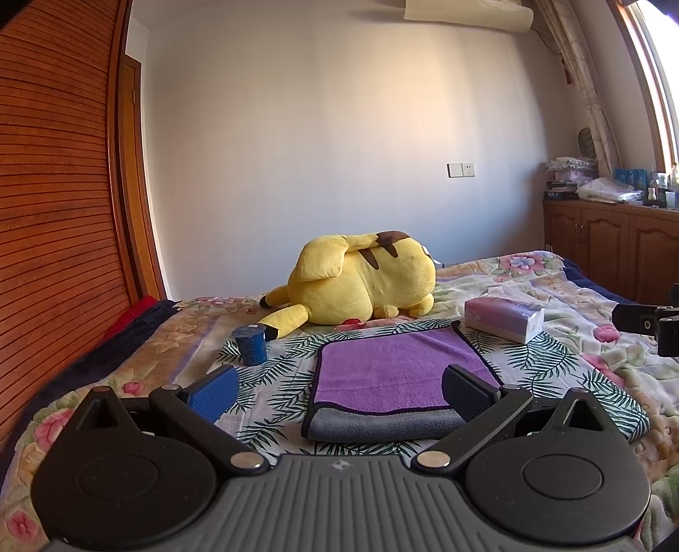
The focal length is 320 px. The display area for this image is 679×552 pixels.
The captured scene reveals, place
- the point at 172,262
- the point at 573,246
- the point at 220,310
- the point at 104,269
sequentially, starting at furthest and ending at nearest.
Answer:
the point at 172,262, the point at 573,246, the point at 220,310, the point at 104,269

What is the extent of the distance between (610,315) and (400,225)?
1276 millimetres

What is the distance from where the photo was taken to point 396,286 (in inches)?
29.66

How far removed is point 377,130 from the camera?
1561 millimetres

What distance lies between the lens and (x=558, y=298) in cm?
70.6

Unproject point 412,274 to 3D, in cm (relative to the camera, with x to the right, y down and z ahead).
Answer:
(16.7, -4.6, 74.7)

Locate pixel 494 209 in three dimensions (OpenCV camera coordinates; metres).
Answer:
(0.891, -0.495, 1.665)

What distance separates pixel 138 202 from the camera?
1.512m

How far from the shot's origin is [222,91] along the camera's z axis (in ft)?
4.833

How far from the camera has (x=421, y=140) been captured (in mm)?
1571

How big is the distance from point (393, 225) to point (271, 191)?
704 mm

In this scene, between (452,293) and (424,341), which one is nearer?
(424,341)

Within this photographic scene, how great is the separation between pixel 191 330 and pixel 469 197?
1577 mm

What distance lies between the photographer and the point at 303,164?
5.302ft

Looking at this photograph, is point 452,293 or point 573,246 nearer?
point 452,293

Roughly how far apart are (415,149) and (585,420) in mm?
1763

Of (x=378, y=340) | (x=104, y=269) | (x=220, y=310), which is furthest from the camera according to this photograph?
(x=220, y=310)

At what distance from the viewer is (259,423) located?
39.3cm

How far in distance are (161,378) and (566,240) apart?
6.343 feet

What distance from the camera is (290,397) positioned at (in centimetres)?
45.2

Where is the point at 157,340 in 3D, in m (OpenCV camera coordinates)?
(-0.449, 0.113, 0.665)

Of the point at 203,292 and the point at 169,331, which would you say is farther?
the point at 203,292

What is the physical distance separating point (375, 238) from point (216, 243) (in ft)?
4.181
